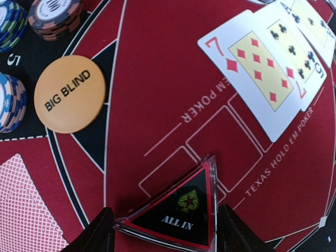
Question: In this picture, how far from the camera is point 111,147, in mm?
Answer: approximately 101mm

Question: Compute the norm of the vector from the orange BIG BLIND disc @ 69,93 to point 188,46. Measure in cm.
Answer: approximately 8cm

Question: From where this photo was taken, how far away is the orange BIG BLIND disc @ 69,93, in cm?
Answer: approximately 10cm

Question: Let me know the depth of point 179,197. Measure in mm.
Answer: approximately 96mm

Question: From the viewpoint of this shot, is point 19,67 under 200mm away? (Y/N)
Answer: Y

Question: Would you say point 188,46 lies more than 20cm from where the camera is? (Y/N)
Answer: N

